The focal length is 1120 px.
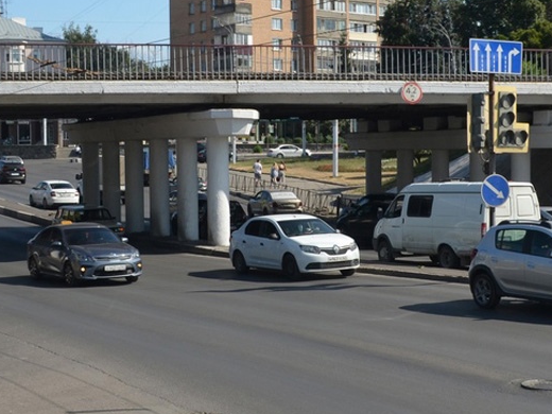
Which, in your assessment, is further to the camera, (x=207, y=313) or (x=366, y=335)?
(x=207, y=313)

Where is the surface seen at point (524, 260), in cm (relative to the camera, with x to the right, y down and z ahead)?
(415, 89, 1865)

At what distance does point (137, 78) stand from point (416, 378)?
23120 millimetres

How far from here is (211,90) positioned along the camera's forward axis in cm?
3530

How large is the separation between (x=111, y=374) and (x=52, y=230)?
14841 millimetres

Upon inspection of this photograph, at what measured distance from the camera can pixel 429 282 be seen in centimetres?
2499

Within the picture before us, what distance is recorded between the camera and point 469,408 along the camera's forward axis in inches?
441

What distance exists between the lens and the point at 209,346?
16097mm

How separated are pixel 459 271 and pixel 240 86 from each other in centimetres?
1124

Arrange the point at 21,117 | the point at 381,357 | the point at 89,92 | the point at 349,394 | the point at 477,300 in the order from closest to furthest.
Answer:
the point at 349,394 → the point at 381,357 → the point at 477,300 → the point at 89,92 → the point at 21,117

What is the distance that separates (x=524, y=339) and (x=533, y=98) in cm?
2570

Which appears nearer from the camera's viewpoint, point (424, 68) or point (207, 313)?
point (207, 313)

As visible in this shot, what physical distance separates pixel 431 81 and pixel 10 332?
22771mm

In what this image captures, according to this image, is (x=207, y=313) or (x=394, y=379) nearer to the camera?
(x=394, y=379)

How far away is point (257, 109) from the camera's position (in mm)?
40664

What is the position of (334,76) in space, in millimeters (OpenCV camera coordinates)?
(1942, -4286, 36874)

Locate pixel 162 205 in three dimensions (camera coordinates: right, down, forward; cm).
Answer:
(-438, -6, 4350)

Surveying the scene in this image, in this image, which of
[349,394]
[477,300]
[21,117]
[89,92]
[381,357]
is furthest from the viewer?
[21,117]

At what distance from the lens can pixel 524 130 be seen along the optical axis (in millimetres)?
23500

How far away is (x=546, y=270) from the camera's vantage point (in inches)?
717

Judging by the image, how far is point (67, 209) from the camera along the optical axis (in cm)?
4129

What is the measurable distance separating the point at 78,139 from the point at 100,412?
3954 cm

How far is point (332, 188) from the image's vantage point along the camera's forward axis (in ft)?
225
